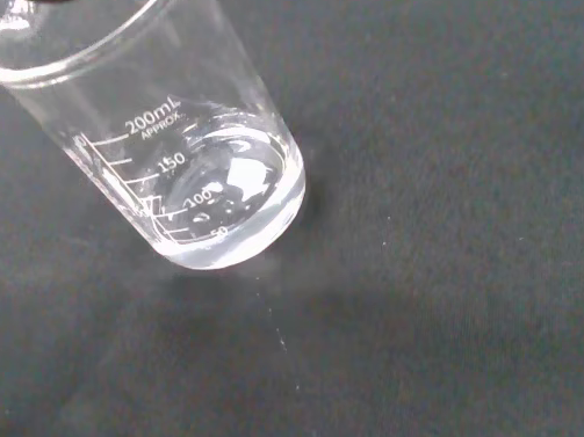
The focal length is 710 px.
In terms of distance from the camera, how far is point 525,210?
21.5cm

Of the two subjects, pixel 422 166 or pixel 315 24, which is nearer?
pixel 422 166

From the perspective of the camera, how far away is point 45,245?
28.5 cm

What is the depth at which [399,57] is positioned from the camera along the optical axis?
0.276 m

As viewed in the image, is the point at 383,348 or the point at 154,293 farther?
the point at 154,293

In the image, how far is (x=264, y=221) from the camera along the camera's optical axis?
0.237 metres

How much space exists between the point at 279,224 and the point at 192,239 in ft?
0.099

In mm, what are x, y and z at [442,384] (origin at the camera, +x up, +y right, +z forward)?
(-44, 40, 192)

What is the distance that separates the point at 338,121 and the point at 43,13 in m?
0.110

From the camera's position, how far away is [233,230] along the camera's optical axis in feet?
0.765

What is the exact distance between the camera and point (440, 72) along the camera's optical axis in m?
0.264

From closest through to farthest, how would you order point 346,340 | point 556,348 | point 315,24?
point 556,348 → point 346,340 → point 315,24

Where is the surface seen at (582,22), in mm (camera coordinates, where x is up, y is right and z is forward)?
(69, 101, 253)

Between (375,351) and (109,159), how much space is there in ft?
0.312

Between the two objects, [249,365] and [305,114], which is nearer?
[249,365]

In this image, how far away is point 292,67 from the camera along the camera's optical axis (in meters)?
0.297

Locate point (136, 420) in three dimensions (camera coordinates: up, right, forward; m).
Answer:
(-0.062, -0.048, 0.219)

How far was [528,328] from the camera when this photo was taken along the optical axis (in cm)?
19.3

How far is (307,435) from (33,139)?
0.697ft

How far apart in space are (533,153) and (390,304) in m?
0.067

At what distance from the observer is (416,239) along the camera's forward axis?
8.77 inches

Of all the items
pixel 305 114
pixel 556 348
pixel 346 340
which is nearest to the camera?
pixel 556 348

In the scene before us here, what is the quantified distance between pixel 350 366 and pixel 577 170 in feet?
0.297
